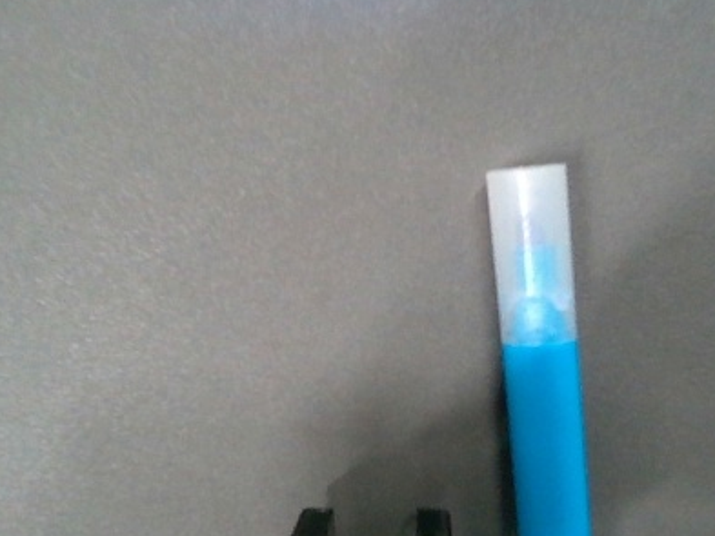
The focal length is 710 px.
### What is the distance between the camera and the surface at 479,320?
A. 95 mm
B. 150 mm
B

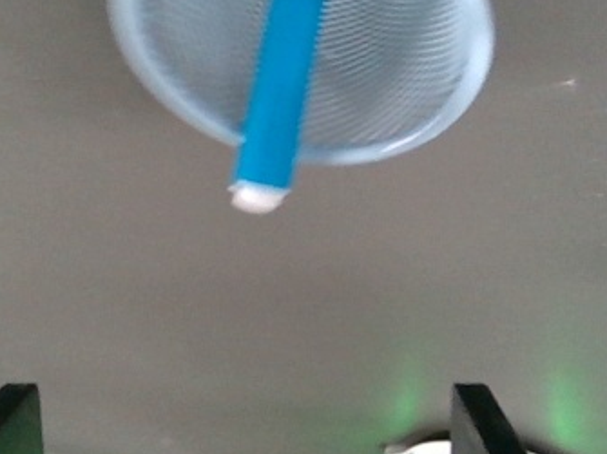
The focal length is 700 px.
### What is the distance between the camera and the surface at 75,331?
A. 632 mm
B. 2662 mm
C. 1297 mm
A

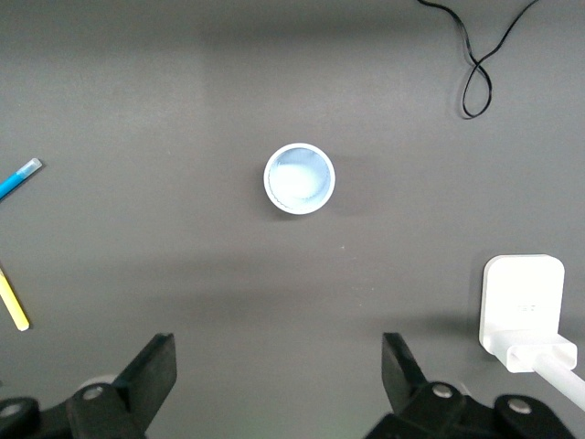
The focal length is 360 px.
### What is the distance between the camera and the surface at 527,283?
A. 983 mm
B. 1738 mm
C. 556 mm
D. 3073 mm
C

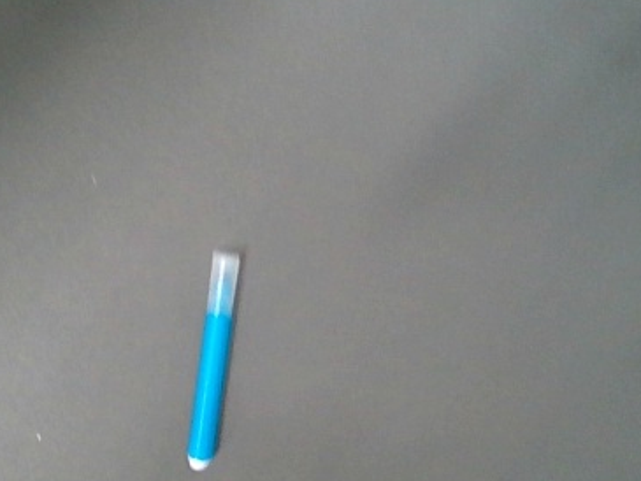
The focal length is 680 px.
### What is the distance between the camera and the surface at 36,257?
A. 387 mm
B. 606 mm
A

